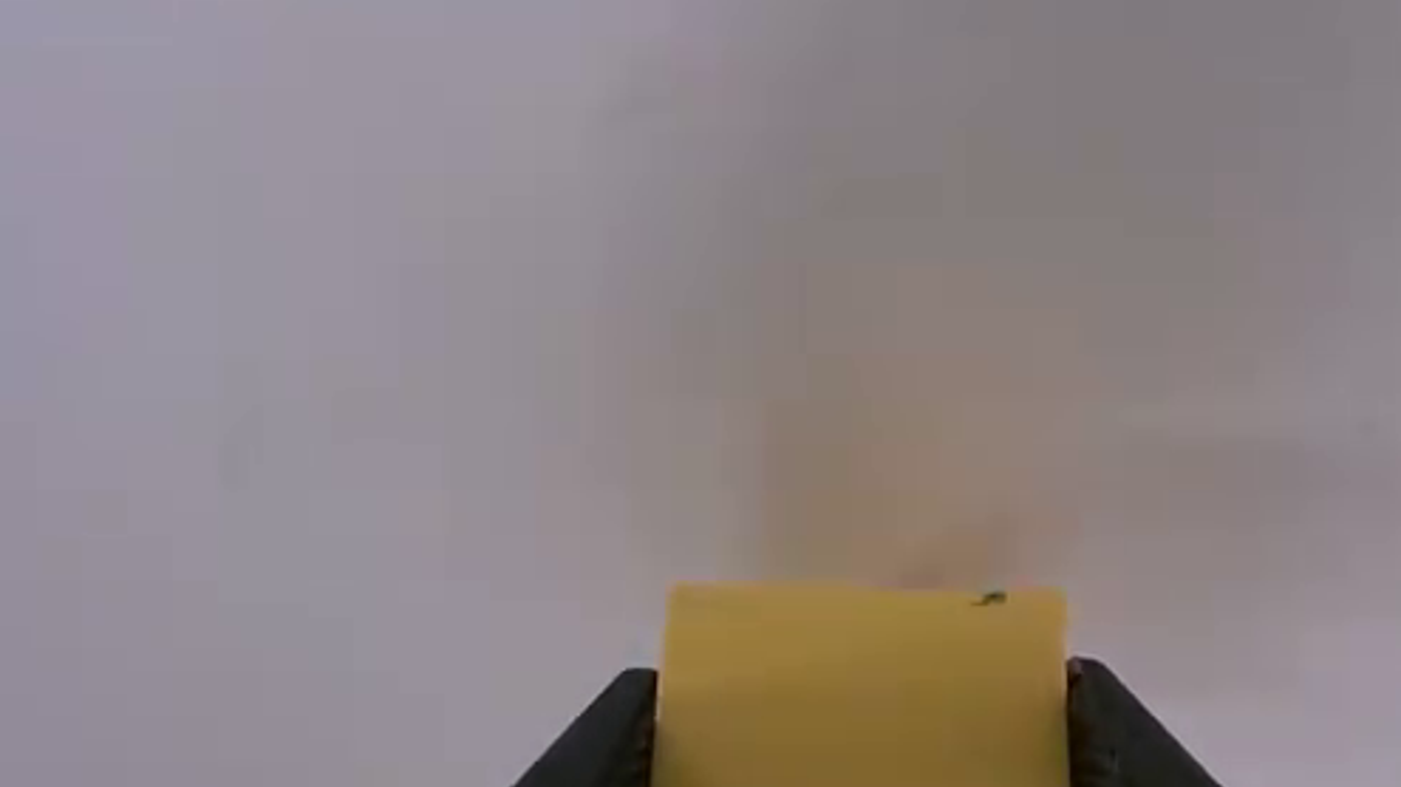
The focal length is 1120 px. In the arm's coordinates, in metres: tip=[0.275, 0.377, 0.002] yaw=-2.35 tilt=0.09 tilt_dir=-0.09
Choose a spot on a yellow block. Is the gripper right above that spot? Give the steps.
Yellow block: at (864, 726)
Spot straight below the gripper: (863, 728)
Gap right in the image ≈ 0.001 m
Gap up in the image ≈ 0.006 m
Image right, in the arm's axes = (cos(yaw), sin(yaw)) = (cos(-2.35), sin(-2.35)) = (-0.703, -0.711)
Image up, in the arm's axes = (-sin(yaw), cos(yaw)) = (0.711, -0.703)
Move = gap right × image right + gap up × image up = 0.001 × (-0.703, -0.711) + 0.006 × (0.711, -0.703) = (0.004, -0.005) m
Goal = tip + move = (0.275, 0.377) + (0.004, -0.005) = (0.279, 0.372) m
Distance to move = √(0.004² + (-0.005)²) = 0.006 m
Lined up (within 0.02 m)? 0.006 < 0.02, so yes
